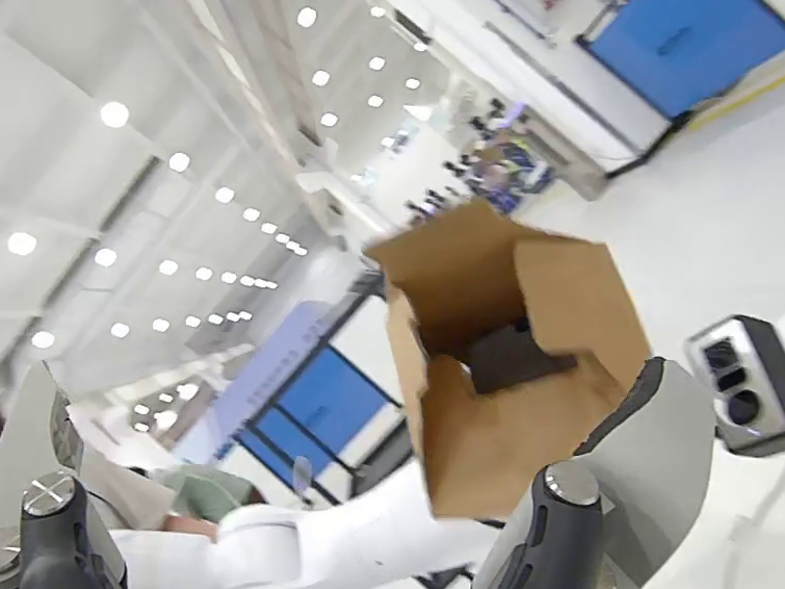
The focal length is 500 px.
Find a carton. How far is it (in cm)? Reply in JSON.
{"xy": [516, 334], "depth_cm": 19.2}
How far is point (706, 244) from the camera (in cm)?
232.4
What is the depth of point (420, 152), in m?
5.58
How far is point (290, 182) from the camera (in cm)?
613.4
